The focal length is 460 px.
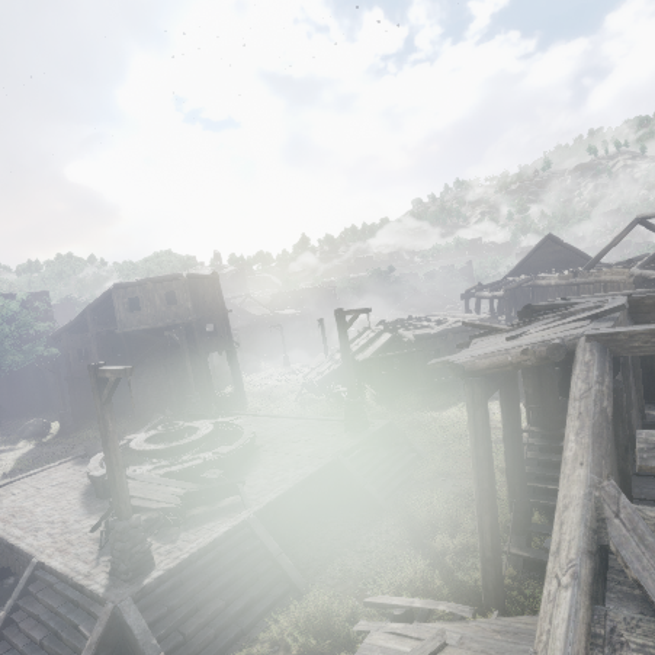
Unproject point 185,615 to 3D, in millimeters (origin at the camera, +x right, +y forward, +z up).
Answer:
(-3029, 9620, -6057)

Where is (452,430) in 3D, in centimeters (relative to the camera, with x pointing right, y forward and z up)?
(533, 2091, -451)

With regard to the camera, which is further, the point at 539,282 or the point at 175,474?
the point at 539,282

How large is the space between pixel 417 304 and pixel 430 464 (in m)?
63.2

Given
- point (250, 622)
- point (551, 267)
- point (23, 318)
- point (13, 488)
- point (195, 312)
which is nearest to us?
point (250, 622)

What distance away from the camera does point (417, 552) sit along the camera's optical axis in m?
12.5

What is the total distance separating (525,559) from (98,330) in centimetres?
2839

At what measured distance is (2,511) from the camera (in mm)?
14713

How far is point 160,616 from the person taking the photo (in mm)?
9390

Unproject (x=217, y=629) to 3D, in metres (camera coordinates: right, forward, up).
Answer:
(-2.37, 9.74, -6.40)

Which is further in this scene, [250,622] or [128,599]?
[250,622]

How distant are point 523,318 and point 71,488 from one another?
16.0 m

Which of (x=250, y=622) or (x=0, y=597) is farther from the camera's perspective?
(x=0, y=597)

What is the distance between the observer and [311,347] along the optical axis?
74.5 m

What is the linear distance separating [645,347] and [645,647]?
446 centimetres

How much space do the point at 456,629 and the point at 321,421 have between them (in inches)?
504

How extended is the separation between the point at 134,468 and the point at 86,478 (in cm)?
265

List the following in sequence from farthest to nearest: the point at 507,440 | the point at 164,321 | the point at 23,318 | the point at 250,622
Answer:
the point at 23,318 > the point at 164,321 > the point at 507,440 > the point at 250,622

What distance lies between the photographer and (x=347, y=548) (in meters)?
13.1

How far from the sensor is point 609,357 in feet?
25.8

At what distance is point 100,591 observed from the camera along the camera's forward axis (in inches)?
374

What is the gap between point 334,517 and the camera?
14.9m

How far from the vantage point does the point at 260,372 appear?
49450 millimetres
